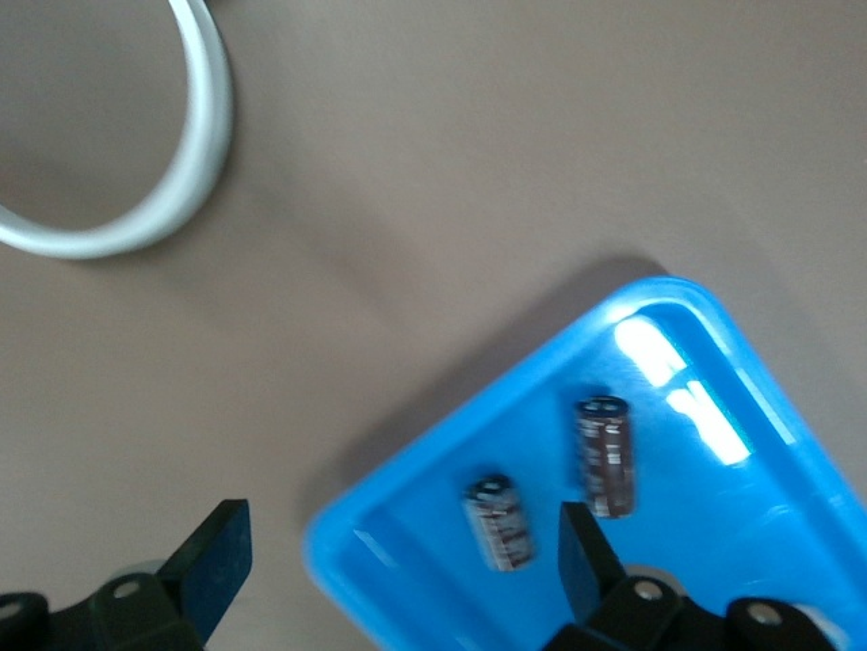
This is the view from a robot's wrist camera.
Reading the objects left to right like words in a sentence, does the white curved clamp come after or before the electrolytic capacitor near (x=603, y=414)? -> before
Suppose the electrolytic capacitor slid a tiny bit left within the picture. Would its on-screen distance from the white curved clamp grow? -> no
